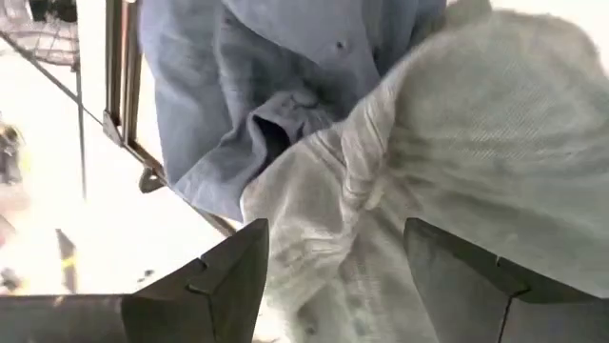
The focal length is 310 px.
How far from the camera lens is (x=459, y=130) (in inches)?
4.50

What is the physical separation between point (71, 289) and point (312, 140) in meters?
5.61

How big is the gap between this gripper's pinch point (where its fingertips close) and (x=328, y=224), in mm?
14

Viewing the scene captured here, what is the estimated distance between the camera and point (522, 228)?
120 millimetres

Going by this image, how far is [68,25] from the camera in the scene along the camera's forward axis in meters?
1.53

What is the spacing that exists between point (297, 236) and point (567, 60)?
0.11 metres

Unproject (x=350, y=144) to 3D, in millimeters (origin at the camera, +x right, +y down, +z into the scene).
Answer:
(16, -11, 114)

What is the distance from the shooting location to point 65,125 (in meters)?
2.66

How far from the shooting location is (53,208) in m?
3.51

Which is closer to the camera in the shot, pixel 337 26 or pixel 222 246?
pixel 222 246

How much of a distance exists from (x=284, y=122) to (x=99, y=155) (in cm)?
294.9

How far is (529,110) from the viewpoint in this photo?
0.10 meters

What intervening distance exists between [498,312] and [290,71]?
0.12 metres

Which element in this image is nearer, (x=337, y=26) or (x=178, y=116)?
(x=337, y=26)

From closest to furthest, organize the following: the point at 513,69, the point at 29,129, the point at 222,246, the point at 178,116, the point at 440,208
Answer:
the point at 222,246, the point at 513,69, the point at 440,208, the point at 178,116, the point at 29,129

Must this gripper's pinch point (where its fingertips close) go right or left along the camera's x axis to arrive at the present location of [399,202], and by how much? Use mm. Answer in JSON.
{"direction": "right", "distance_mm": 30}

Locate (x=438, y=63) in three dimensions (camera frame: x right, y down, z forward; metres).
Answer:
(0.045, -0.038, 0.105)

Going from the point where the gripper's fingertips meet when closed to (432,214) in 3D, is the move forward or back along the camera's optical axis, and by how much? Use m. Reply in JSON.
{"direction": "forward", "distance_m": 0.022}

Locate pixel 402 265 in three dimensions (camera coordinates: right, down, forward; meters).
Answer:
(0.043, 0.041, 0.138)

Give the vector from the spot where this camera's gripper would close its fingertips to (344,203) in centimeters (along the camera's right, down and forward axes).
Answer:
(0.5, -0.8, 1.1)

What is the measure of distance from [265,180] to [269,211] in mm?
13

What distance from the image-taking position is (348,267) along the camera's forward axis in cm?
14.2

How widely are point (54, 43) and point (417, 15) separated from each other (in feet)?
6.62

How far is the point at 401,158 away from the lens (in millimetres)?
128

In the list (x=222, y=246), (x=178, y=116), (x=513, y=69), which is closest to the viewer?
(x=222, y=246)

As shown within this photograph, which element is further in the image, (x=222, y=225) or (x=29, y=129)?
(x=29, y=129)

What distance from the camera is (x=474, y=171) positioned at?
0.393 ft
